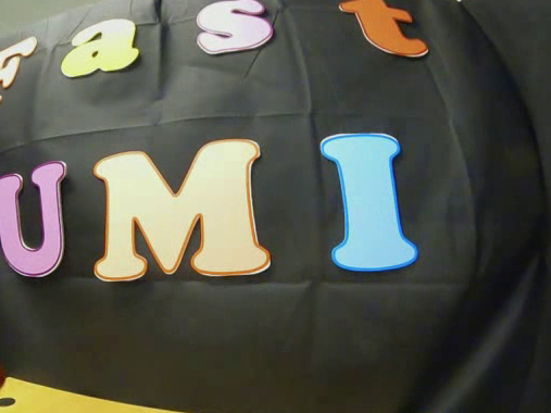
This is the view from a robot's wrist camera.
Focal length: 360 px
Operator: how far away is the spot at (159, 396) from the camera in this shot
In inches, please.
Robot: 25.3 in
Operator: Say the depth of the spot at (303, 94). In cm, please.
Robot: 76.2 cm
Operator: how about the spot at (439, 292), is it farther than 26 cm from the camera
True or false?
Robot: true
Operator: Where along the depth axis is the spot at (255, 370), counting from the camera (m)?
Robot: 0.643 m
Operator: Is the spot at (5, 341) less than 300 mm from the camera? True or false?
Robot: false
